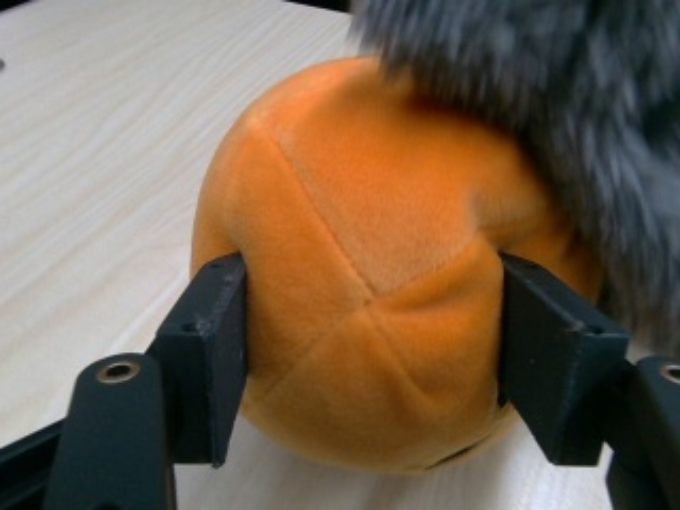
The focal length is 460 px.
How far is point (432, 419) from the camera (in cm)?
8.5
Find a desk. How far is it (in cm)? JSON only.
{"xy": [37, 200], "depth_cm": 26.3}
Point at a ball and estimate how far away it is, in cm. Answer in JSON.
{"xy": [366, 287], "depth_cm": 8.1}
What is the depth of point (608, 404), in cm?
7.0
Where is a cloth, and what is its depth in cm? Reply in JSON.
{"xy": [621, 137], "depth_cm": 8.8}
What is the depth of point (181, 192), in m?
0.27
